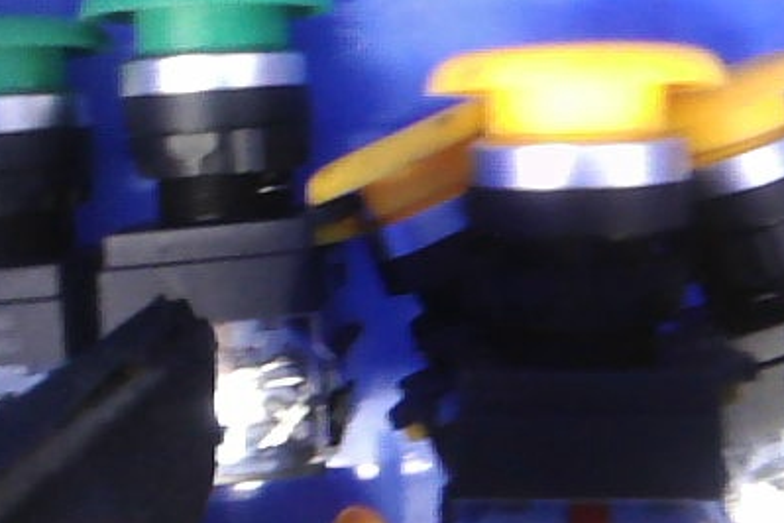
Question: Move the end effector until it points at the yellow button located at column 572, row 97 — how far in each direction, sideways and vertical?
Answer: In the wrist camera view, aligning the jaws with the yellow button located at column 572, row 97 takes a move of 0.010 m right and 0.036 m up.

Question: What is the projected distance from the fingertips to the yellow button located at column 572, row 97 along the approach direction?
Answer: Ignoring sideways offset, the yellow button located at column 572, row 97 is ahead of the fingertips along the approach axis by 0.013 m.

